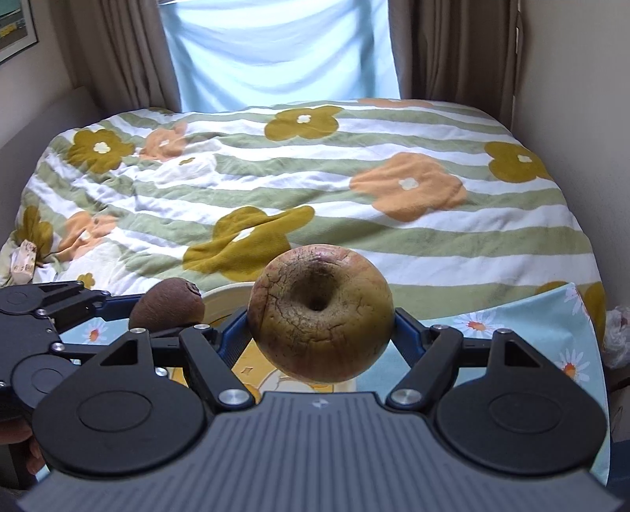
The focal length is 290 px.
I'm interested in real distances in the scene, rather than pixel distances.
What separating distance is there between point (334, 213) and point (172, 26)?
1362mm

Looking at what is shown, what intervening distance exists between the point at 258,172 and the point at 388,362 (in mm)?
698

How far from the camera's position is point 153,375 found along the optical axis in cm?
5.9

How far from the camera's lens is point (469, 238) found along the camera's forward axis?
563 mm

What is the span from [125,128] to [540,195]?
1628mm

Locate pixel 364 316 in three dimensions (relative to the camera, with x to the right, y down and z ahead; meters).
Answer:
(0.018, 0.028, 0.109)

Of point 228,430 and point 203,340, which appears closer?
point 228,430

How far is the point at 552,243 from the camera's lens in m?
0.483

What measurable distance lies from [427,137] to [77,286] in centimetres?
93.5

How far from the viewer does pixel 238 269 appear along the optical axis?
0.579 m

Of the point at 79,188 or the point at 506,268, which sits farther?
the point at 79,188

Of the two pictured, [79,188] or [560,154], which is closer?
[560,154]

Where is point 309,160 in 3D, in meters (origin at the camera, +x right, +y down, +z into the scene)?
(-0.025, -0.234, 0.818)

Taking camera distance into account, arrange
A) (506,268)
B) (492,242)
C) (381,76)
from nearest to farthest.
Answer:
(506,268), (492,242), (381,76)

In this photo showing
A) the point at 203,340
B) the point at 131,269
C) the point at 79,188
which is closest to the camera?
the point at 203,340

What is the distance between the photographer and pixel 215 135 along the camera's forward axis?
3.204 ft

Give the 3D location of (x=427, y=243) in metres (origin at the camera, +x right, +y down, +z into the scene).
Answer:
(0.224, 0.002, 0.574)

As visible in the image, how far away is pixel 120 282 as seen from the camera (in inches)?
23.46

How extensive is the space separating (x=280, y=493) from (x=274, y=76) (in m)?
1.528

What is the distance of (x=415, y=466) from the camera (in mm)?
37

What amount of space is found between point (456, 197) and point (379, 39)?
96.2 cm

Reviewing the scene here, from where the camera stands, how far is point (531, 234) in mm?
517

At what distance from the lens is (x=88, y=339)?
0.966 ft
